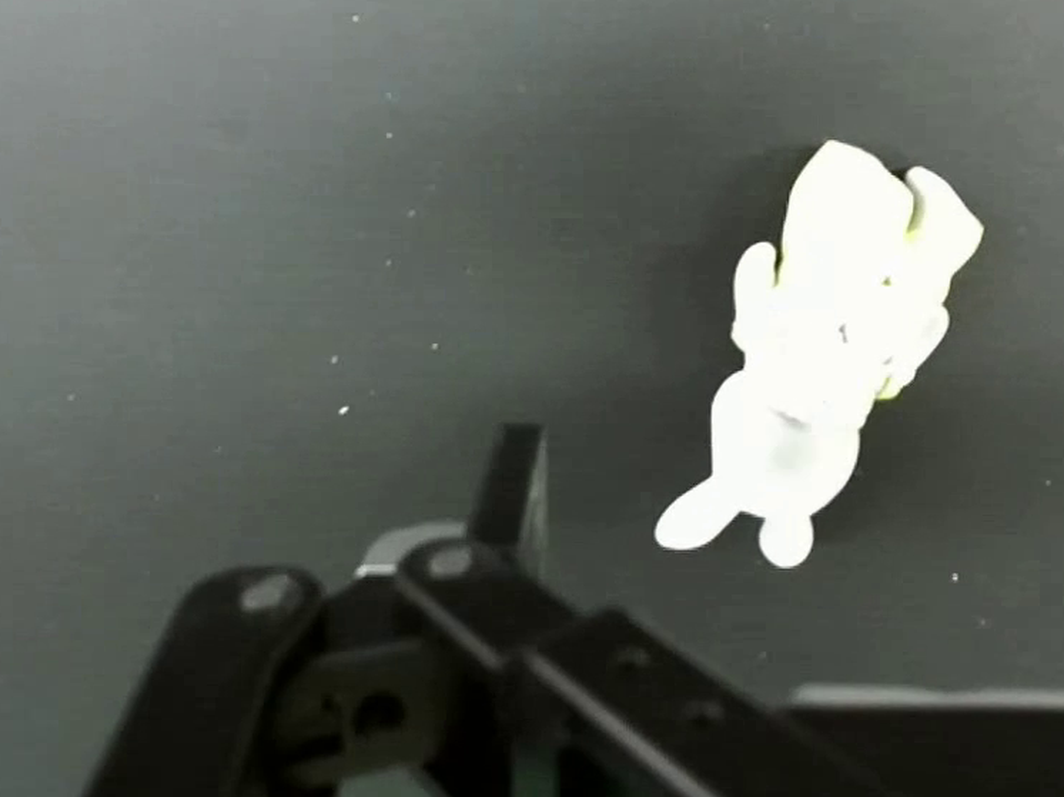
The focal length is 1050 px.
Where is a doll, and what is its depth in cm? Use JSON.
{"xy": [822, 330], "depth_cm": 22.2}
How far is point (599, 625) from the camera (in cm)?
9.7
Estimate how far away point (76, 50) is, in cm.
21.9
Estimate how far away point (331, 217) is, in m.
0.232
